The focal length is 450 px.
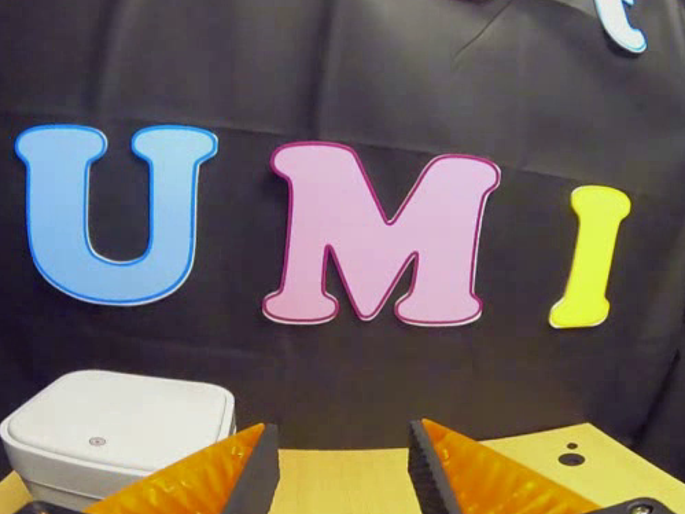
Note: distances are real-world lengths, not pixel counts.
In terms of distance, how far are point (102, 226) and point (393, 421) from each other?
0.628m

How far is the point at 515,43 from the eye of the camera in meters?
0.643

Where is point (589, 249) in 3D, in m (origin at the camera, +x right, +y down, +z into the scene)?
(0.457, -0.008, 0.723)

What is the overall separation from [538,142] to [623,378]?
0.626 m

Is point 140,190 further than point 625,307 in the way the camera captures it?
No

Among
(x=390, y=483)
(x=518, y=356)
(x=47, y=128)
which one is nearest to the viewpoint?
(x=47, y=128)

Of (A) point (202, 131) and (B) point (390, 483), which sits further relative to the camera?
(B) point (390, 483)

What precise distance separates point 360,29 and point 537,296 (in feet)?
1.952

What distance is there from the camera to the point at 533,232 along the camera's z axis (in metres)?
0.698

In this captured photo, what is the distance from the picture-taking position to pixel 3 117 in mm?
527

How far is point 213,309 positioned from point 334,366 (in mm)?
224

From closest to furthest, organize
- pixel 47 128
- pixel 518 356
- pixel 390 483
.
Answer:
pixel 47 128, pixel 390 483, pixel 518 356

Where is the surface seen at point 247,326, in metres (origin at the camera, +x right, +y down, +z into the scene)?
(-0.149, 0.126, 0.675)

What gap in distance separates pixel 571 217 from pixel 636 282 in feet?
0.806

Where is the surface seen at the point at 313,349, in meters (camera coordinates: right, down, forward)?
(-0.047, 0.172, 0.701)

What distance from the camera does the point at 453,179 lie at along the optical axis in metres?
0.660

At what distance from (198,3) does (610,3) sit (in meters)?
0.821

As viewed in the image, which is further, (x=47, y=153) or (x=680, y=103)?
(x=680, y=103)

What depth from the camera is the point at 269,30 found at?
59.0 centimetres

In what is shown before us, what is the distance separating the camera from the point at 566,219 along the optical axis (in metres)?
0.703

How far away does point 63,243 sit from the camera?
59.0 cm

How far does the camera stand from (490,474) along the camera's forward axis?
0.109 meters

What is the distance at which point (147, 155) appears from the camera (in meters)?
0.592
